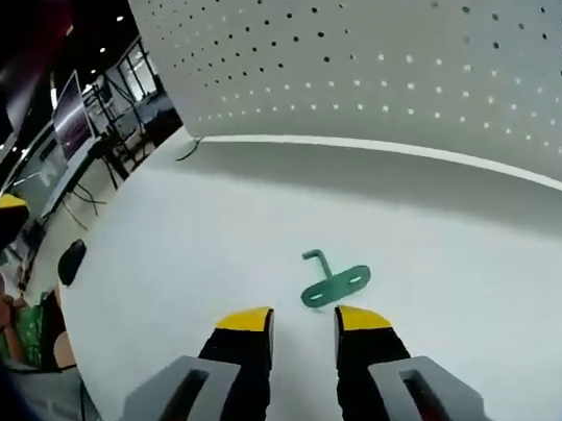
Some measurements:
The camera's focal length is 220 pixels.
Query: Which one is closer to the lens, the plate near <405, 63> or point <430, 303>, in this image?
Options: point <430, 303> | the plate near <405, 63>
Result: point <430, 303>
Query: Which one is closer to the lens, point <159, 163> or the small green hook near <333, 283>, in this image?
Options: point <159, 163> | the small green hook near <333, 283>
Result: the small green hook near <333, 283>
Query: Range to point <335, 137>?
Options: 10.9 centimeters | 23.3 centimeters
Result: 23.3 centimeters
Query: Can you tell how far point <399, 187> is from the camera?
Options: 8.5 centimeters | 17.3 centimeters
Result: 17.3 centimeters
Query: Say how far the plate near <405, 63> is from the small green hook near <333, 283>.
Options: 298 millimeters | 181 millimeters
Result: 181 millimeters
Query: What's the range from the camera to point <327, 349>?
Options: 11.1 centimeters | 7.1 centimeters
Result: 11.1 centimeters
